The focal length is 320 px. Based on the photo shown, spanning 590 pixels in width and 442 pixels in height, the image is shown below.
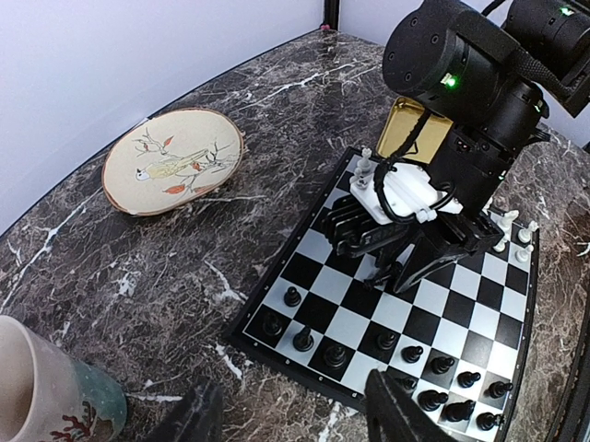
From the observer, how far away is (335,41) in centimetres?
64.2

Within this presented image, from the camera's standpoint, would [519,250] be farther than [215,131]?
No

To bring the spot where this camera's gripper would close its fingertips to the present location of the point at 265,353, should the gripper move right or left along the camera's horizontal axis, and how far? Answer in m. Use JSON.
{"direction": "left", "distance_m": 0.021}

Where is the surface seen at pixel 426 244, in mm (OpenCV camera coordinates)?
(105, 17, 222)

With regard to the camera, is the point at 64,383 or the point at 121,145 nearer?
the point at 64,383

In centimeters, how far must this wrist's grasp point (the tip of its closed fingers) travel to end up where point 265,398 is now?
18.5

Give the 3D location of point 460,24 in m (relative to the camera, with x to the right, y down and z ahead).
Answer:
(0.090, -0.103, 0.125)

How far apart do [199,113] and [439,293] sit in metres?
0.40

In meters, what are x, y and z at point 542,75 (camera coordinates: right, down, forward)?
(0.154, -0.088, 0.133)

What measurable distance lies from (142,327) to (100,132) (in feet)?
1.15

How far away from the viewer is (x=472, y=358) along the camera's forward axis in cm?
23.9

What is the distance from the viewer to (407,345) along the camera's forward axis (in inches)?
9.95

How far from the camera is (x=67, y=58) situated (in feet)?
1.11

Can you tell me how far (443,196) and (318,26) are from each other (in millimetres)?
731

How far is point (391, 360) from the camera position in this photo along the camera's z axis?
0.806ft

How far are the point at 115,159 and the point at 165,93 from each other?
7.54 inches

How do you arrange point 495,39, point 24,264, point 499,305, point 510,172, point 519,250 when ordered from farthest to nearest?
point 510,172
point 24,264
point 519,250
point 499,305
point 495,39

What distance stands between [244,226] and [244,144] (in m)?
0.14

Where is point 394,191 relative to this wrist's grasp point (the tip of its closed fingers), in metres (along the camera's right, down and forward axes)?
(0.070, -0.075, 0.113)

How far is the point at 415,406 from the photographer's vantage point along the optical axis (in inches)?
2.62

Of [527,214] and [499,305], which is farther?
[527,214]

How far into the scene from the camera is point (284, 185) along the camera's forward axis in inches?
15.21

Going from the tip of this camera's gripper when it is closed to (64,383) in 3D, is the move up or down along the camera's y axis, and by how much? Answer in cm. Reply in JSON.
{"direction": "down", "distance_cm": 5.2}

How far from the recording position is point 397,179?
0.21m

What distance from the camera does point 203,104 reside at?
49.8 centimetres

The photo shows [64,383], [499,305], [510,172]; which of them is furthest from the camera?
[510,172]

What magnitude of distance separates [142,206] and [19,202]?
25.8 centimetres
